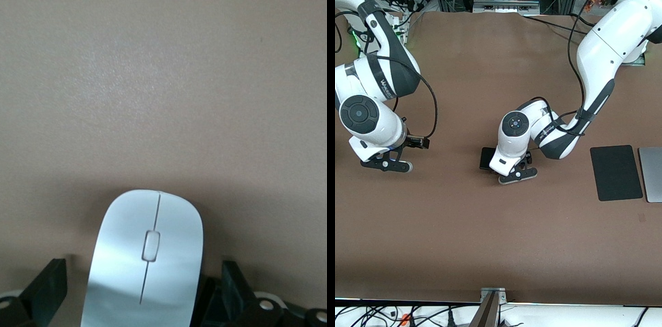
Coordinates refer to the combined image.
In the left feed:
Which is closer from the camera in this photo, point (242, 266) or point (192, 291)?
point (192, 291)

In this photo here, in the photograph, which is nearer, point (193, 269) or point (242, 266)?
point (193, 269)

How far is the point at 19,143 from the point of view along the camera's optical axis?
5.93 inches

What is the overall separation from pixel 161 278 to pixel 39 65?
0.444 feet

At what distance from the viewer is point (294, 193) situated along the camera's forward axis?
0.522 ft

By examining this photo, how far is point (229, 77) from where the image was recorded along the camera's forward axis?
15.3 cm

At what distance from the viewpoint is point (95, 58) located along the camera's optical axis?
0.489 ft

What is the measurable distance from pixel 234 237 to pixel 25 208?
0.126 meters

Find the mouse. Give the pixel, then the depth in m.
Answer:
(145, 262), 0.139 m

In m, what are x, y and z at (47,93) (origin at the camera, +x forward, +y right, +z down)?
(0.149, -0.066, -0.040)

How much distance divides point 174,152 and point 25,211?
0.310 feet

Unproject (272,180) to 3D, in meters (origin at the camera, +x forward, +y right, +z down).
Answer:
(0.158, 0.065, 0.010)

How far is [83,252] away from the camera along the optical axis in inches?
6.20

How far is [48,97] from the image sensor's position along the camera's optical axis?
0.490 ft

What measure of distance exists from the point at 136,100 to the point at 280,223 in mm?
114

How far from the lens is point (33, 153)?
151 mm

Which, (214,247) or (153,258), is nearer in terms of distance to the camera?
(153,258)

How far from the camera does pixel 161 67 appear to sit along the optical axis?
5.94 inches
